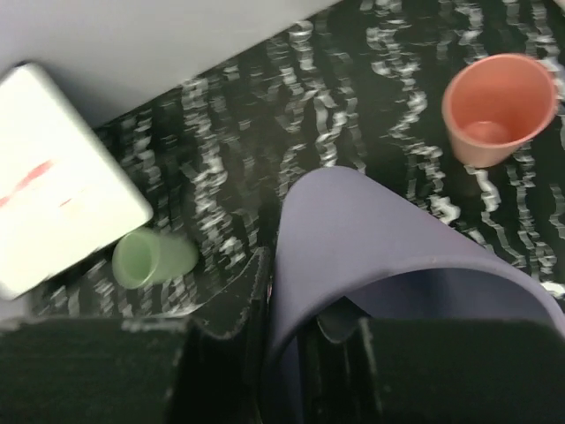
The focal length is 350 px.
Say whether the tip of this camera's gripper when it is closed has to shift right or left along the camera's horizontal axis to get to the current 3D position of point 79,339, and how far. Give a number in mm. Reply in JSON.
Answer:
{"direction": "left", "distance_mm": 18}

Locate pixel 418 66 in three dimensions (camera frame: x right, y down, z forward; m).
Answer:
(0.179, -0.202, 0.465)

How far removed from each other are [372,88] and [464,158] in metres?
0.167

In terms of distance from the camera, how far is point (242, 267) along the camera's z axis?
53.5cm

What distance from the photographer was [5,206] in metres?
0.604

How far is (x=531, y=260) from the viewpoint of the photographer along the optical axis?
38.8 cm

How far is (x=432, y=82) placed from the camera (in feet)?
1.493

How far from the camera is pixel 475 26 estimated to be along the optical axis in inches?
17.39

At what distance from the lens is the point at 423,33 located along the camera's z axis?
1.533 ft

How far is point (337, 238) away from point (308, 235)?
0.061 feet

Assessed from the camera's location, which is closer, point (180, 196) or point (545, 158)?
point (545, 158)

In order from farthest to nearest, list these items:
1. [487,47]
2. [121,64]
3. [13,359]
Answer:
[121,64], [487,47], [13,359]

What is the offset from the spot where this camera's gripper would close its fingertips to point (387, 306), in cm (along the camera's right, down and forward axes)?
(4.8, 2.1, 0.6)

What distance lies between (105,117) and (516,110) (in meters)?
0.695

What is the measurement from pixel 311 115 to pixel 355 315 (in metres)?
0.473

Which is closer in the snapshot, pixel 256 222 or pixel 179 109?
pixel 256 222

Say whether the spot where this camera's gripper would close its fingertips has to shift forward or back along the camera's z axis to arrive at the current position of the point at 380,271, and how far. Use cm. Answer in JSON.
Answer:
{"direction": "back", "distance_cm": 7.0}

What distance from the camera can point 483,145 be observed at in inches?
12.07

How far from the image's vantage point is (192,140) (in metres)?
0.606

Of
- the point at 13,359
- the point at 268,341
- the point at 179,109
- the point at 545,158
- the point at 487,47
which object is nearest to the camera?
the point at 13,359

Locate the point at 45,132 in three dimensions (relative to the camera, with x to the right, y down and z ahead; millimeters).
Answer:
(-375, -130, 532)

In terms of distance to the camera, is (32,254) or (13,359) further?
(32,254)

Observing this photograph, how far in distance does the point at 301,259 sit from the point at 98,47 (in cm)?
56.5

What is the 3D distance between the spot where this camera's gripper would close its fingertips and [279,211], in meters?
0.373

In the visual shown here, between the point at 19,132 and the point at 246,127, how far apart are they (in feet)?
1.169

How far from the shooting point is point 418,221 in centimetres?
10.6

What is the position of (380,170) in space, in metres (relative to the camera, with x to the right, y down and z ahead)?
(0.127, -0.061, 0.468)
